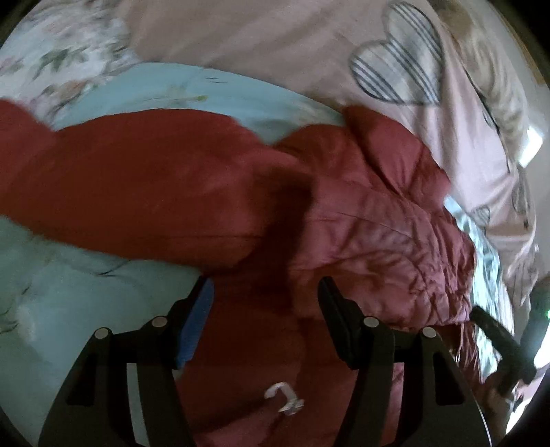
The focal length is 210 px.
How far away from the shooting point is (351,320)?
74mm

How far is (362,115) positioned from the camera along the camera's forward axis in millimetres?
264

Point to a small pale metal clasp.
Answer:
[291,403]

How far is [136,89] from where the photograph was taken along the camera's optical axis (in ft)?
0.751

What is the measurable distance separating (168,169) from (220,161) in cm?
4.3

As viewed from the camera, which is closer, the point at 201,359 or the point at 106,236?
the point at 201,359

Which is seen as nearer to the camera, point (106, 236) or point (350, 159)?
point (106, 236)

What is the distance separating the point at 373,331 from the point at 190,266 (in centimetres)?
14.2

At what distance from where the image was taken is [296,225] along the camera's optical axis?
6.52 inches

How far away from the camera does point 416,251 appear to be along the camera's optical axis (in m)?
0.193

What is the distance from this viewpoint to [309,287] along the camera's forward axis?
0.156 m

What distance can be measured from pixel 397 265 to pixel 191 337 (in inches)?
7.82

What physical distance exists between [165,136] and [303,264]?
0.160 meters

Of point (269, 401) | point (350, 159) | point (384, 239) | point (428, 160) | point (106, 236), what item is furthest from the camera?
point (428, 160)

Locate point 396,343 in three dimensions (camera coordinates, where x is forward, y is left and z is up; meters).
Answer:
(0.062, -0.052, -0.047)

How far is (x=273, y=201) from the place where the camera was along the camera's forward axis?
16.8cm

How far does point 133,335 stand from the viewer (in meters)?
0.068

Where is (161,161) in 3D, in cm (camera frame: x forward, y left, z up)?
(15.4, 8.5, 5.2)
